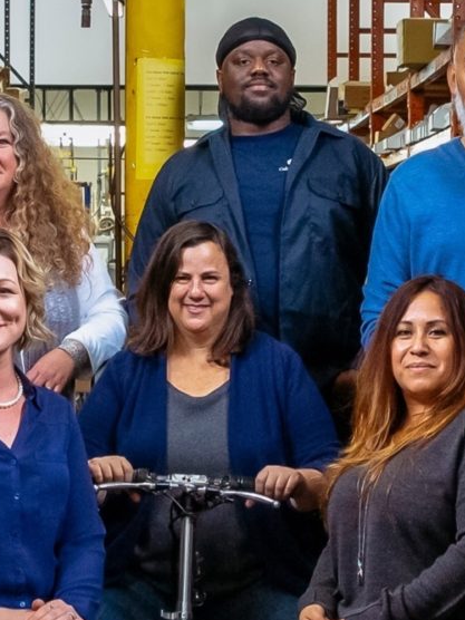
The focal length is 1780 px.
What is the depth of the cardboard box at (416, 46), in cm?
1044.5
